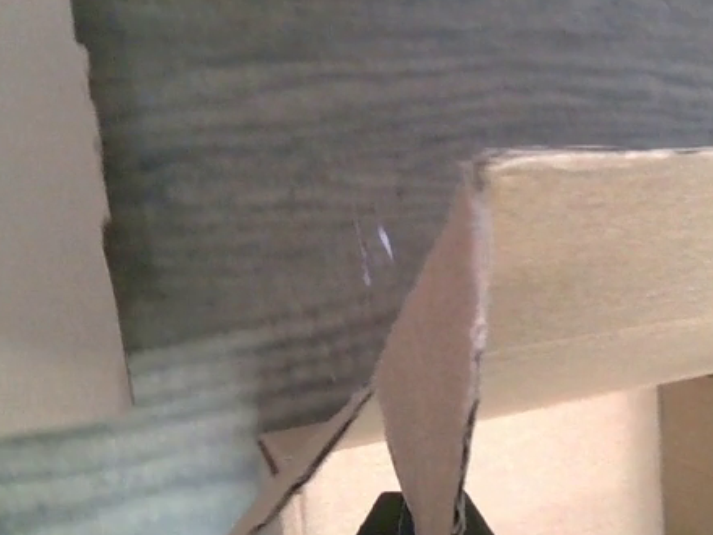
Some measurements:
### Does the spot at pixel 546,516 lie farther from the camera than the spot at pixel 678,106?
No.

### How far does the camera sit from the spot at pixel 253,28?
Approx. 26.4 centimetres.

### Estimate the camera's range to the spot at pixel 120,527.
Approx. 22.3 centimetres.

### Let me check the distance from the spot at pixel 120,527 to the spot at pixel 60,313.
Approx. 7.8 centimetres.

